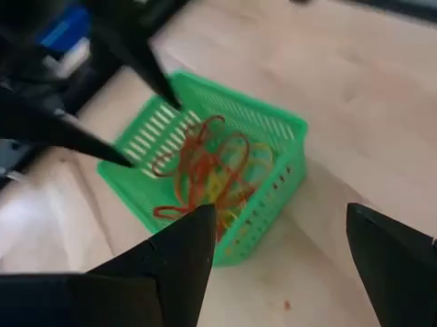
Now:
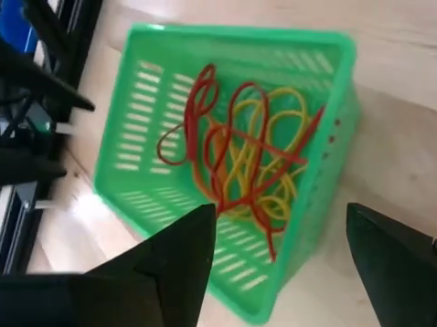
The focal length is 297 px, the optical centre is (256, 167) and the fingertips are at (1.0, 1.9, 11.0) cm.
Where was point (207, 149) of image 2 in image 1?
[195, 168]
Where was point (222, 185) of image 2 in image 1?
[196, 197]
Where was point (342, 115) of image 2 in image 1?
[292, 167]
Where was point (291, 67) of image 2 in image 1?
[272, 131]
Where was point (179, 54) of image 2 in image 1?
[199, 99]
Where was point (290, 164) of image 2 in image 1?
[249, 195]
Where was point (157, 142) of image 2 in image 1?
[153, 159]
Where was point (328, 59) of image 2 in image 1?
[292, 132]
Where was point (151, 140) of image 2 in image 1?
[149, 155]
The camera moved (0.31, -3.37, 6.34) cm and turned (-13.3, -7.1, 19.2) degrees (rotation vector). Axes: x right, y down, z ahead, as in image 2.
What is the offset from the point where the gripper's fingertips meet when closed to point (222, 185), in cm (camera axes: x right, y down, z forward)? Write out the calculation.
Same point in image 1: (196, 197)
Lens distortion: small
With the camera's turn undone = (196, 197) rotated by (13.3, 7.1, -19.2) degrees = (235, 141)
Disparity in y = 141 − 185 = -44 px
Pixels from centre = 141 − 167 = -26 px
Depth = (focal length × move down − pixels from centre × move ahead) / disparity = (297 × (-3.37) − (-26) × 6.34) / (-44) = (-1000.89 − (-164.84)) / (-44) = -836.05 / (-44) = 19.0 cm
Right of the camera = (x − centre x) × depth / focal length = (222 − 256) × 19.0 / 297 = -2.2 cm
Down from the camera = (y − centre y) × depth / focal length = (185 − 167) × 19.0 / 297 = 1.2 cm
Offset = (right, down, depth) − fingertips = (-2.2, 1.2, 19.0) − (1.0, 1.9, 11.0) = (-3.2, -0.7, 8.0) cm
Would closing now pinch that exact spot? no
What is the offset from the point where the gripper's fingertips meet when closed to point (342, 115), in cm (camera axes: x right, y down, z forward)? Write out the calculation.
Same point in image 1: (292, 167)
Lens distortion: small
With the camera's turn undone = (292, 167) rotated by (13.3, 7.1, -19.2) degrees = (317, 78)
Disparity in y = 78 − 115 = -37 px
Pixels from centre = 78 − 167 = -89 px
Depth = (focal length × move down − pixels from centre × move ahead) / disparity = (297 × (-3.37) − (-89) × 6.34) / (-37) = (-1000.89 − (-564.26)) / (-37) = -436.63 / (-37) = 11.8 cm
Right of the camera = (x − centre x) × depth / focal length = (342 − 256) × 11.8 / 297 = 3.4 cm
Down from the camera = (y − centre y) × depth / focal length = (115 − 167) × 11.8 / 297 = -2.1 cm
Offset = (right, down, depth) − fingertips = (3.4, -2.1, 11.8) − (1.0, 1.9, 11.0) = (2.4, -4.0, 0.8) cm
Would closing now pinch that exact spot? no
